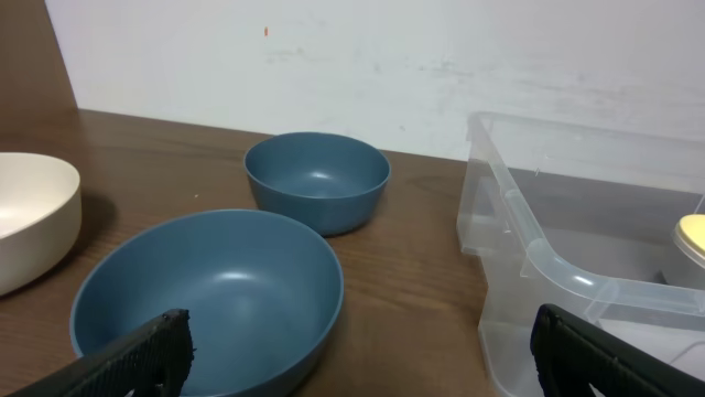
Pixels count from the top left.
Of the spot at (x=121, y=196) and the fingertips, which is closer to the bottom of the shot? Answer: The fingertips.
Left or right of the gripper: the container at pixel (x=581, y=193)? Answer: Right.
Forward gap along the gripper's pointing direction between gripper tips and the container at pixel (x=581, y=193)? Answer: About 31.0 centimetres.
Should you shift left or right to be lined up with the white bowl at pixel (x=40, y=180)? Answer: Left.
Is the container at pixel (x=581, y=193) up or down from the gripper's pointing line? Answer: Down.
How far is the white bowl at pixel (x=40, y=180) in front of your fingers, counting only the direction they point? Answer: About 24.7 centimetres.
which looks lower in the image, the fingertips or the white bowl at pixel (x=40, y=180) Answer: The fingertips.
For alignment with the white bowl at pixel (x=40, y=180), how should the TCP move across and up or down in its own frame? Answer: 30.8 centimetres to the left, 6.3 centimetres down.
